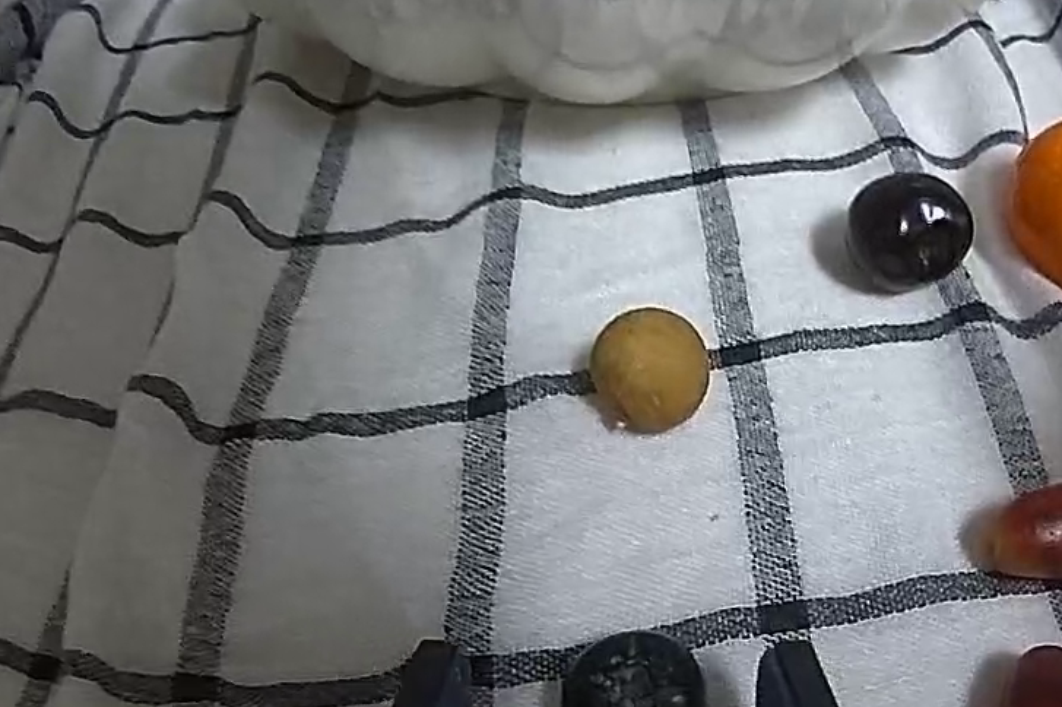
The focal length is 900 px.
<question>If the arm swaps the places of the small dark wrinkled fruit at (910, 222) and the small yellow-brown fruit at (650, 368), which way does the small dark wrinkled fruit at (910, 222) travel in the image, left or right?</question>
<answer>left</answer>
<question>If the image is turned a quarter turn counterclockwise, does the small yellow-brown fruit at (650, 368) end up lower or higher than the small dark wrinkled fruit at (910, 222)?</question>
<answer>lower</answer>
